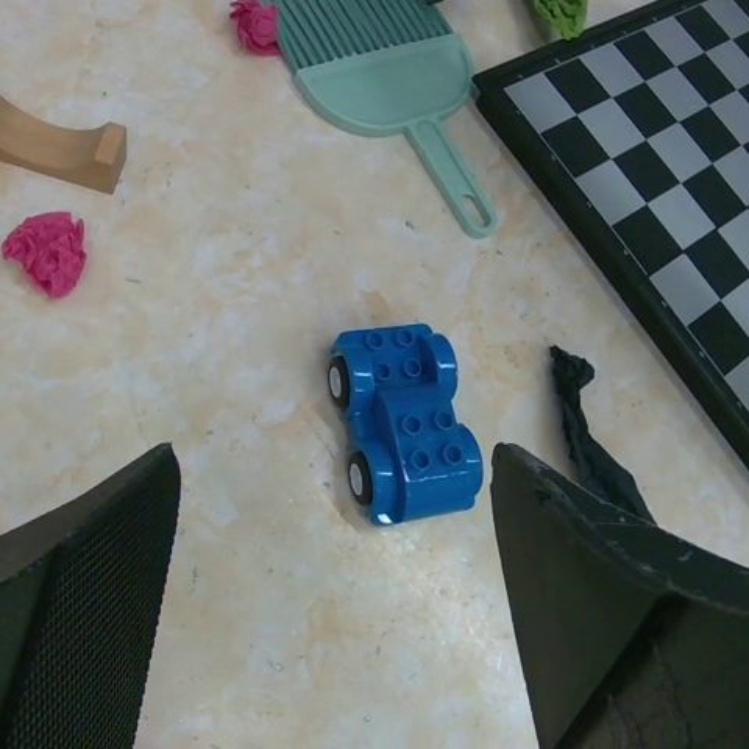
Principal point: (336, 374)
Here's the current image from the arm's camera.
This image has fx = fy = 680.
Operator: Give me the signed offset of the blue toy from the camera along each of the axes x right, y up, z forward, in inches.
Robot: (1.4, -1.5, 11.7)
